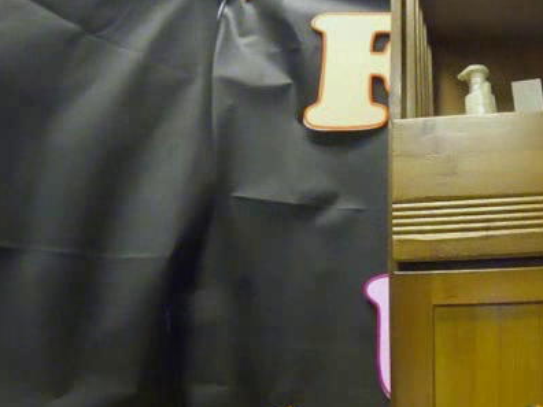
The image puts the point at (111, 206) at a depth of 0.575 m.
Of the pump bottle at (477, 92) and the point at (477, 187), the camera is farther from the pump bottle at (477, 92).
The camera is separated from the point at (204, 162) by 0.720 m.
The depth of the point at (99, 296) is 0.528 m.
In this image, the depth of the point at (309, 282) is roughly 0.695 m.
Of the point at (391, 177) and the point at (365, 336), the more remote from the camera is the point at (365, 336).
